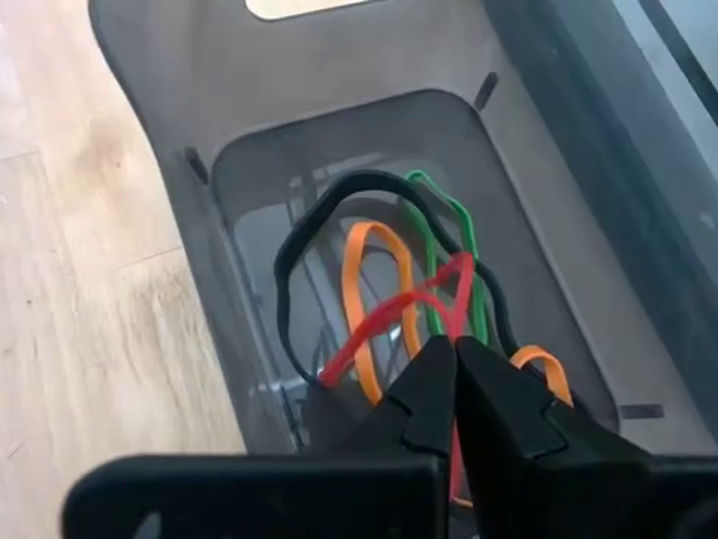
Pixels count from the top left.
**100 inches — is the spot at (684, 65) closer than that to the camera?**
Yes.

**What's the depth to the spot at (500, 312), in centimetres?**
18.4 centimetres.

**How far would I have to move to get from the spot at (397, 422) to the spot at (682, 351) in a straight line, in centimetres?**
16.9 centimetres.

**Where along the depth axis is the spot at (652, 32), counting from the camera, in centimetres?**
133.3 centimetres.

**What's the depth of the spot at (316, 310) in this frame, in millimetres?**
183 millimetres.

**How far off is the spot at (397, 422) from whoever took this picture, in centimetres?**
6.5 centimetres.

